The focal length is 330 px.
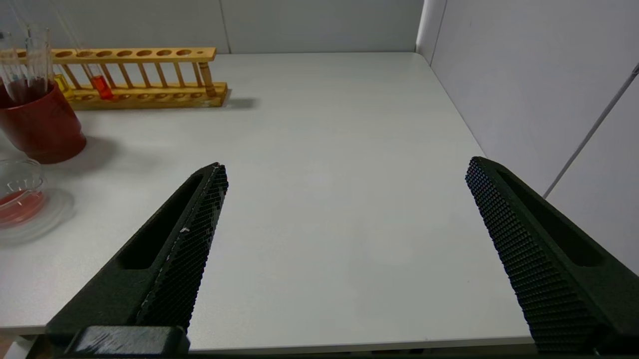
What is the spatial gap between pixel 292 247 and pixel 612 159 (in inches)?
12.69

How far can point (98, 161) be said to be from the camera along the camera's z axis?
1.486 ft

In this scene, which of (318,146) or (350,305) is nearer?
(350,305)

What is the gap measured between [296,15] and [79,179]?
56.0cm

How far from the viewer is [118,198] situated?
39.6 cm

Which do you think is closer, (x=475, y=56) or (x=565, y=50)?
(x=565, y=50)

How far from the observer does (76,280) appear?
0.305 meters

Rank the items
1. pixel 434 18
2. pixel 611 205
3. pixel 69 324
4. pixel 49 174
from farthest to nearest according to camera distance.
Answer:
pixel 434 18 > pixel 49 174 > pixel 611 205 > pixel 69 324

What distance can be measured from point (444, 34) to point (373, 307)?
59.8 cm

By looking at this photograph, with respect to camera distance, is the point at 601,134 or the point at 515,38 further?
the point at 515,38

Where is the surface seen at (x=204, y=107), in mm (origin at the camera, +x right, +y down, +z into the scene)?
(-211, -137, 586)

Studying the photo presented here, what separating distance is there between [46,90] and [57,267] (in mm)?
258

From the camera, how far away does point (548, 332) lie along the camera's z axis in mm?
80

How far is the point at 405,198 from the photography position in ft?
1.398

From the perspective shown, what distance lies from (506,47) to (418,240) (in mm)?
315

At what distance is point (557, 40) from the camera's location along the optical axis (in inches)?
14.46

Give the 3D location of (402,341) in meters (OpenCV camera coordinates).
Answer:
(0.072, 0.142, 0.292)

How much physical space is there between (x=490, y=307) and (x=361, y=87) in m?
0.484

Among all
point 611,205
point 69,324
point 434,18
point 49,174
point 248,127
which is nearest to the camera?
point 69,324

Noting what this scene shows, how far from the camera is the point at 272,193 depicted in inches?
16.58

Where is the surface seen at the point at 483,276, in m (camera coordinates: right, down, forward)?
(0.171, 0.098, 0.343)

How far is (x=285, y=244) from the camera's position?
0.356 meters

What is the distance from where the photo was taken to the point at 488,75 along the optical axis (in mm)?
509
